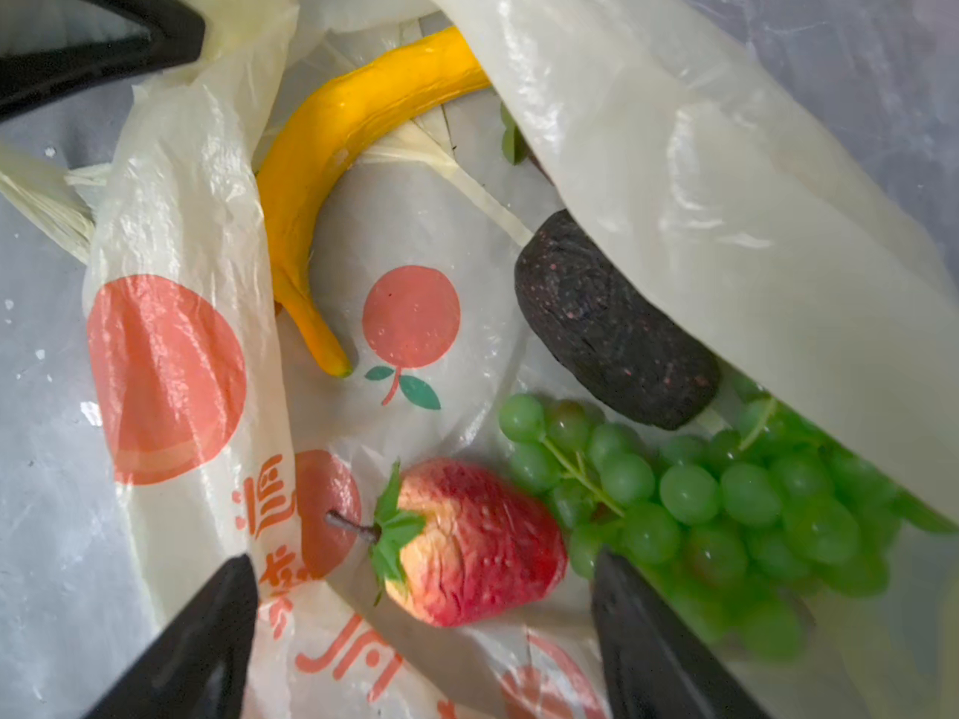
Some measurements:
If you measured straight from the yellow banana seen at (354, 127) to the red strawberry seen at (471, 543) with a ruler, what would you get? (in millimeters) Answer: 157mm
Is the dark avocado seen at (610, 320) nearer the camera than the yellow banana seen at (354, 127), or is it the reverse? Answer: The dark avocado
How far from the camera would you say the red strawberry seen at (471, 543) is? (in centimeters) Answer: 16.4cm
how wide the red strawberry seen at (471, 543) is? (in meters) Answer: 0.069m
